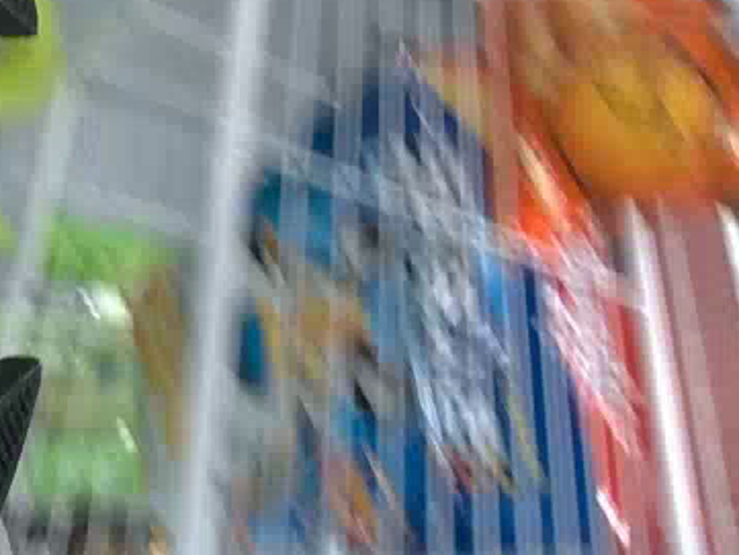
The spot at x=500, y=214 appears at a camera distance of 41.7 centimetres.
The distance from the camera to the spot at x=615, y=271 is 40.7 centimetres.
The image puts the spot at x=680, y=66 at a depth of 36.9 centimetres.
